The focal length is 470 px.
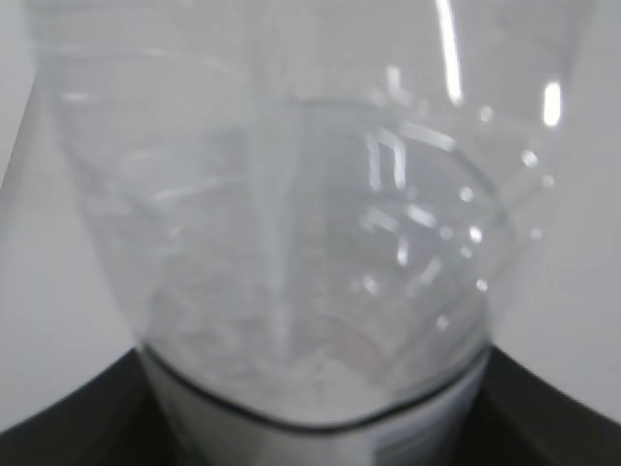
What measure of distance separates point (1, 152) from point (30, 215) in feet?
0.232

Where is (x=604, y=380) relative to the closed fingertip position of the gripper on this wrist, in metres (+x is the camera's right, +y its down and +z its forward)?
(0.156, 0.062, 0.133)

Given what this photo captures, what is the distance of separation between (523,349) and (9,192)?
463mm

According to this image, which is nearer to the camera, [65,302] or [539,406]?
[539,406]

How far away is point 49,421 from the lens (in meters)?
0.068

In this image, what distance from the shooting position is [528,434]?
65 millimetres

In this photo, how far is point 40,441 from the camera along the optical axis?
0.207 feet

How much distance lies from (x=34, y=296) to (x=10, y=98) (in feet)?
0.604

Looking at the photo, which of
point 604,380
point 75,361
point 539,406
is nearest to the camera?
point 539,406

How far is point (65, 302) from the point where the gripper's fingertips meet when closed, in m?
0.386

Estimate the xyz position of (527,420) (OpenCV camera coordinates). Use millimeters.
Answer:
(31, 29, 69)

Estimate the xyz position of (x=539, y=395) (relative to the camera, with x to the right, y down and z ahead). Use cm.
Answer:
(3.6, 2.9, 7.7)

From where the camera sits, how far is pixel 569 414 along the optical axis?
7.1 centimetres

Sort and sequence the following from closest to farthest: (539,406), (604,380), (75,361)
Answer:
(539,406), (604,380), (75,361)

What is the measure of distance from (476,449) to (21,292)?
1.532ft

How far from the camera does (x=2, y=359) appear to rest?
1.406 ft

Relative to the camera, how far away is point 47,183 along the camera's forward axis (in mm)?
456

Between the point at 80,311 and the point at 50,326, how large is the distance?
0.030m

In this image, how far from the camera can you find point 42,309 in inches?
17.10

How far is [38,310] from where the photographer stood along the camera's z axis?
1.425 ft

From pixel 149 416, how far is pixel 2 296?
1.482 ft

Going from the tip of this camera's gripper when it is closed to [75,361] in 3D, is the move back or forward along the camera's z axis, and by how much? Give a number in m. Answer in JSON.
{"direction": "forward", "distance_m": 0.299}

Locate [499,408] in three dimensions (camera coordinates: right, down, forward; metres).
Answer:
(0.028, 0.029, 0.073)

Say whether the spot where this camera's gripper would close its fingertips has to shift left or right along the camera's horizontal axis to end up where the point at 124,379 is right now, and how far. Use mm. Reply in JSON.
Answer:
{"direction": "left", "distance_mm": 30}

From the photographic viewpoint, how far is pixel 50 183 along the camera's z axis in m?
0.455
